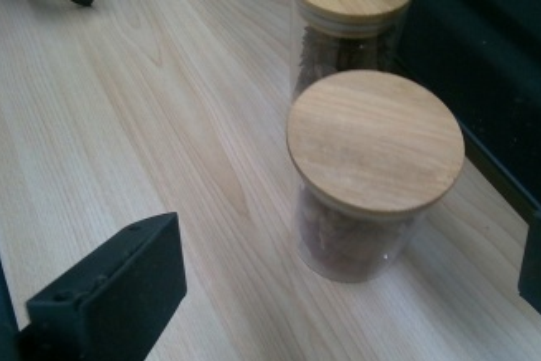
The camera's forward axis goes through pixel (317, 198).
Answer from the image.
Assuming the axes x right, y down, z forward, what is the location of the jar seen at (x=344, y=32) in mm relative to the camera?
(14, -82, 177)

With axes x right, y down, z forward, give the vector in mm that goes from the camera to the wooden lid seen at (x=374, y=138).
(21, -22, 134)

